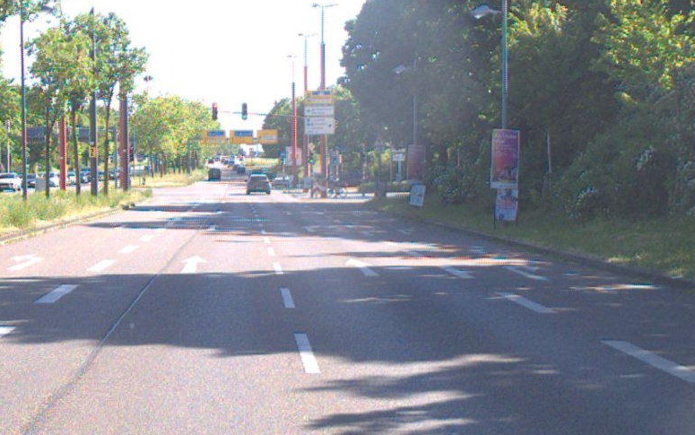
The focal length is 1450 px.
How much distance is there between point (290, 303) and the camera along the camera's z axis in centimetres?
1722

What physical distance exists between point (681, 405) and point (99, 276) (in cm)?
1232

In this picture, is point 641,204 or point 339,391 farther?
point 641,204

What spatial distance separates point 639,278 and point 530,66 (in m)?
24.2

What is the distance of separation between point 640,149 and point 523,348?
26037 millimetres

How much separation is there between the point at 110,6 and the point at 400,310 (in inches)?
2083

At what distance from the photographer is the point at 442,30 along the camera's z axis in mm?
54540

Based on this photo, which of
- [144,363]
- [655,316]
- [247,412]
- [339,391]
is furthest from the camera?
[655,316]

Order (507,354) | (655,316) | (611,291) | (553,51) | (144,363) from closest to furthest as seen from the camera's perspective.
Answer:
(144,363) < (507,354) < (655,316) < (611,291) < (553,51)

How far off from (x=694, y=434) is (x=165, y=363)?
4.31m

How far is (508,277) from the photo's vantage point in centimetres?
2246

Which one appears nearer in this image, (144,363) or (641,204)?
(144,363)

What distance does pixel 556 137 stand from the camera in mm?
53469

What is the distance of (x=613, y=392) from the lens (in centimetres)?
1073

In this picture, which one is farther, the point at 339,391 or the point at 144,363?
the point at 144,363

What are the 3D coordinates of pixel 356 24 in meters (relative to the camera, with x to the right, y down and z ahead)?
(0.46, -10.09, 79.96)

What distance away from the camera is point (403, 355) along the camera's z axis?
12.6 m

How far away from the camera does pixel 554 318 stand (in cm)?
1629

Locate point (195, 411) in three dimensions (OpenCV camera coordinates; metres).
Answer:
(-0.98, 1.19, 9.32)

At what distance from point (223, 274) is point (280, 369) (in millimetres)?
10741

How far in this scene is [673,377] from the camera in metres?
11.7

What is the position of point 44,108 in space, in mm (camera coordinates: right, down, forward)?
(-10121, -3491, 47695)

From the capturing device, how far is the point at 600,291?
20414mm
